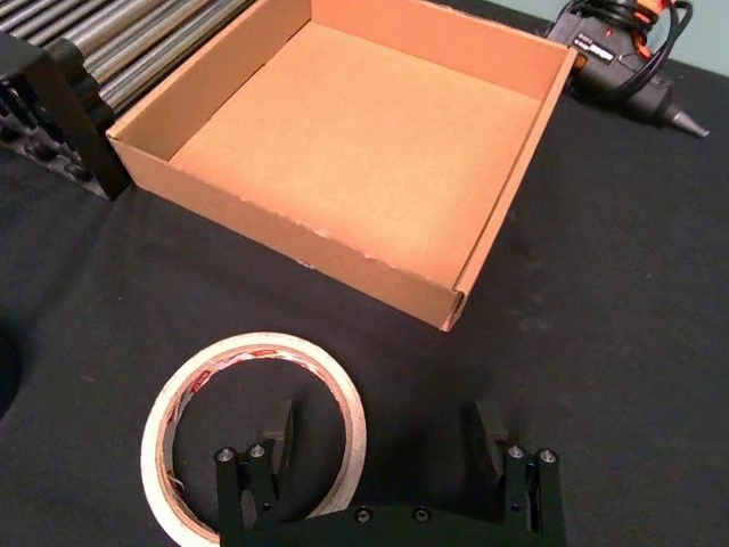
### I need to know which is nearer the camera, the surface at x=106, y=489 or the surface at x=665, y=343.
surface at x=106, y=489

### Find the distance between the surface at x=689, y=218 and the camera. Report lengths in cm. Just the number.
26.3

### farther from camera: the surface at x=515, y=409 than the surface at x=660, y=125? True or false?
False

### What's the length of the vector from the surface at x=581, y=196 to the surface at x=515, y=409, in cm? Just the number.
14.1

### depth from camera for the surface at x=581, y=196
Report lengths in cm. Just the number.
26.8

